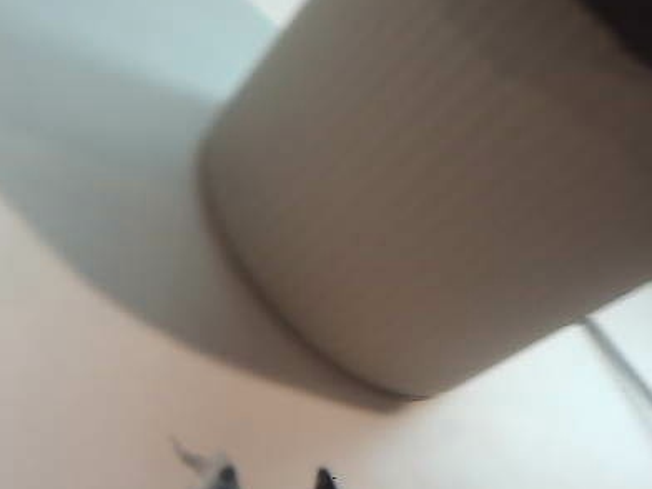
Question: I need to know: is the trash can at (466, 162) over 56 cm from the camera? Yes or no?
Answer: No

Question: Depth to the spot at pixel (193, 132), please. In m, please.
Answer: 0.372 m or so.

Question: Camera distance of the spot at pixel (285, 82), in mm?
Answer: Close to 316 mm.

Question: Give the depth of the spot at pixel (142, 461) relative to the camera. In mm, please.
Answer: Maybe 246 mm.

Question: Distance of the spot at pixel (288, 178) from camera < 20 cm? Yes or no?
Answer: No

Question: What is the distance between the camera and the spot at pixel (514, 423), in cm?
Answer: Maybe 41.3 cm.

